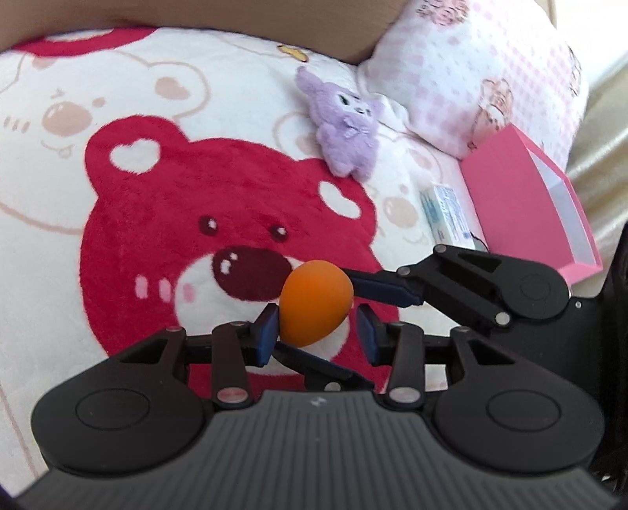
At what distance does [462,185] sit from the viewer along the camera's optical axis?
1.201ft

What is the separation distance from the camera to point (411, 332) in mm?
95

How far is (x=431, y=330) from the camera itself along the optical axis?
23.7cm

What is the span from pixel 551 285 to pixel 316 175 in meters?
0.198

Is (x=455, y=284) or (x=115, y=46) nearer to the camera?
(x=455, y=284)

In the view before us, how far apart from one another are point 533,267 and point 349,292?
0.103 meters

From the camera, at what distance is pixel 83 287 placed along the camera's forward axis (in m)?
0.127

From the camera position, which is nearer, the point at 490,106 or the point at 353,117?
the point at 353,117

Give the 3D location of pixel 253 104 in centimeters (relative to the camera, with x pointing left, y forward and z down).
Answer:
(5.8, 24.5, -12.6)

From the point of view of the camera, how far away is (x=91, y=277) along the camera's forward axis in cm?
13.2

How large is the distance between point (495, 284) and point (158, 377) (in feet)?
0.483

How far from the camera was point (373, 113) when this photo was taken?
27.7 cm

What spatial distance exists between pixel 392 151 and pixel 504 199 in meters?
0.162

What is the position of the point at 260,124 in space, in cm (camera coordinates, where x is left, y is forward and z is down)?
(5.0, 24.0, -10.2)

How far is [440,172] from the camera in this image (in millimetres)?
349

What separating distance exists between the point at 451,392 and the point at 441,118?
36.5 cm

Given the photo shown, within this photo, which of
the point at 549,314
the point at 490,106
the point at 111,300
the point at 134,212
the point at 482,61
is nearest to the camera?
the point at 549,314

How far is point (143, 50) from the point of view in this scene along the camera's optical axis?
0.680 feet

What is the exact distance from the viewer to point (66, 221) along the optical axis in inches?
5.27

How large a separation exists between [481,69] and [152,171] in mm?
429

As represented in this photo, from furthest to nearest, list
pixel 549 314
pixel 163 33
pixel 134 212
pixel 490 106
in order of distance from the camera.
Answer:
pixel 490 106 > pixel 163 33 > pixel 134 212 > pixel 549 314

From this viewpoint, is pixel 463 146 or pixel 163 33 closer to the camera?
pixel 163 33

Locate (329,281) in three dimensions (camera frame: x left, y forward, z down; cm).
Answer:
(-0.6, 14.7, 2.0)
